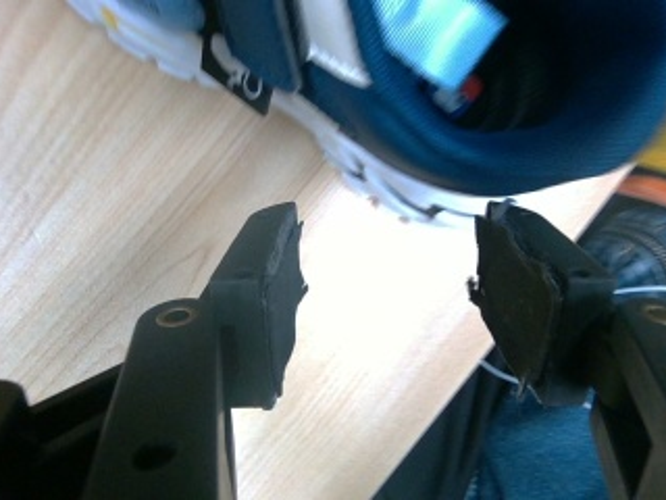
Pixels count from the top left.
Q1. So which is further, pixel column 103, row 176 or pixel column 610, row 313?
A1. pixel column 103, row 176

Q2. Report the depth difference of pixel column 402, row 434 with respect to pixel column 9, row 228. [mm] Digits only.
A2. 42

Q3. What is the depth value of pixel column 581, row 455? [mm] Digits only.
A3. 229

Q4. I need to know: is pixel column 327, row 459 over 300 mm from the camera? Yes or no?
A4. no

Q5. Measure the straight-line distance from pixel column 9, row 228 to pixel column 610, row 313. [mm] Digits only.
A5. 180

